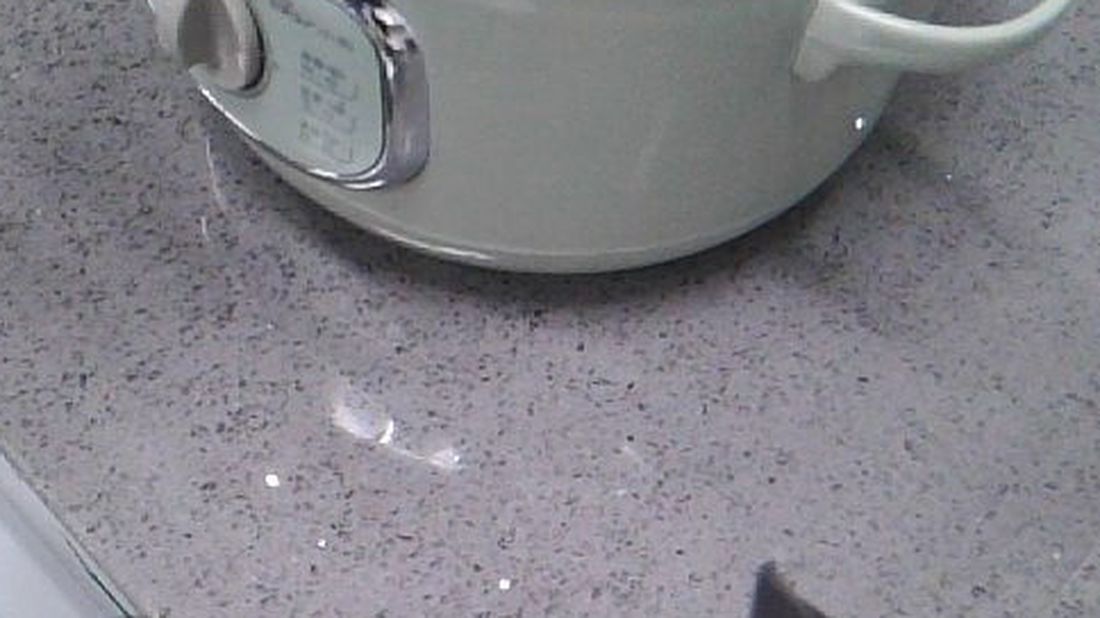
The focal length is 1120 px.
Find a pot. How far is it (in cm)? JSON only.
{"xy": [626, 94], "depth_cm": 27.4}
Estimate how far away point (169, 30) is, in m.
0.295
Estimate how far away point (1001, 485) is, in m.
0.336
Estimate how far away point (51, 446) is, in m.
0.325
